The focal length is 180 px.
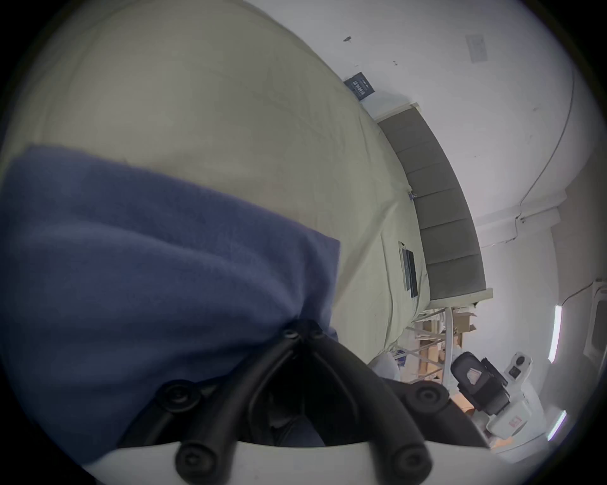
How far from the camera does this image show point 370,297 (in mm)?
257

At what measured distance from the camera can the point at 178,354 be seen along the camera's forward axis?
0.06m

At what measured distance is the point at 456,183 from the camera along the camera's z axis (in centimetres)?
61.5

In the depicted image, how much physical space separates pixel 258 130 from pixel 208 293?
0.15 metres

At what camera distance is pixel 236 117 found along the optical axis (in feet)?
0.43

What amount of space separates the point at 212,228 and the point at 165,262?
33mm

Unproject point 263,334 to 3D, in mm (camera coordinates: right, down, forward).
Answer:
(-24, 55, 97)

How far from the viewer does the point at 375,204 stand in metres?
0.36

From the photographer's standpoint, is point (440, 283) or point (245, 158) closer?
point (245, 158)

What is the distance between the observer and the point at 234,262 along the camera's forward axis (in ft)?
0.32

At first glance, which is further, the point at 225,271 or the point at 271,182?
the point at 271,182

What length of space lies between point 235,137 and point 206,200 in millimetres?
74

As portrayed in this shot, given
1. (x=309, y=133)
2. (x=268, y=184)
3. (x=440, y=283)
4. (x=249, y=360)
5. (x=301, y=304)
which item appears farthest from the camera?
(x=440, y=283)

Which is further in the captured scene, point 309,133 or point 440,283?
point 440,283

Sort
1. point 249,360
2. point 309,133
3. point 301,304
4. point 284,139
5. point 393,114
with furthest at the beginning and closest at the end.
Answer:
point 393,114 > point 309,133 > point 284,139 > point 301,304 > point 249,360

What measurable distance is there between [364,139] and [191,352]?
0.57 metres

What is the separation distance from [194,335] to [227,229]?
0.204 ft

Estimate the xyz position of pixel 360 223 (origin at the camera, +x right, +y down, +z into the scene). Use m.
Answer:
(0.091, -0.031, 0.278)

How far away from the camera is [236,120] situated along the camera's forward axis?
13.0 cm

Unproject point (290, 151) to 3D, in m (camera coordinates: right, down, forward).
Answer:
(-0.014, -0.099, 0.179)

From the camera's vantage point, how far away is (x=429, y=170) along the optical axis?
0.71m

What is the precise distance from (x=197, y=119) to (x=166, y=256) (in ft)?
0.35

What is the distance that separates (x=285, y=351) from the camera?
3.02 inches
